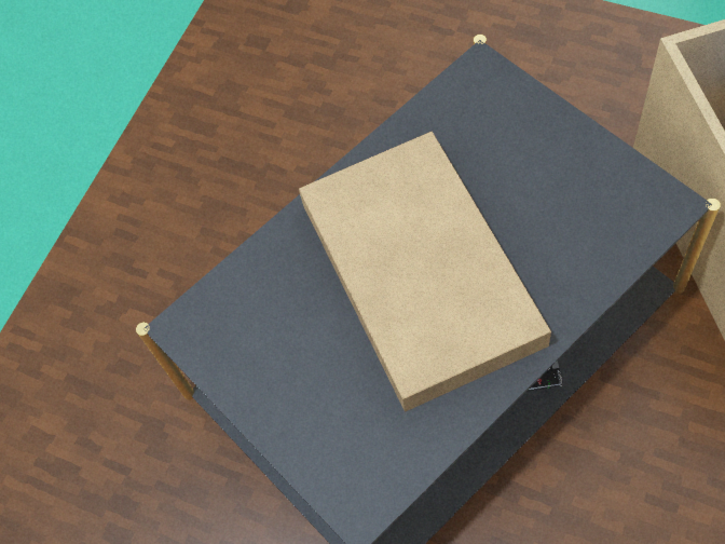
(1) camera to the box near (x=423, y=271) distance pls
A. 4290 mm
B. 462 mm
C. 2042 mm
D. 972 mm
Solution: D. 972 mm
(2) checking depth order, the surface at (x=661, y=128) or the surface at (x=445, y=395) nearer the camera?
A. the surface at (x=661, y=128)
B. the surface at (x=445, y=395)
Solution: B. the surface at (x=445, y=395)
(3) Which one is closer up, the surface at (x=405, y=498) or the surface at (x=408, y=512)?
A. the surface at (x=405, y=498)
B. the surface at (x=408, y=512)
Solution: A. the surface at (x=405, y=498)
(4) How far away from the viewer does the surface at (x=692, y=121) sit?
A. 1060 mm
B. 688 mm
Solution: A. 1060 mm
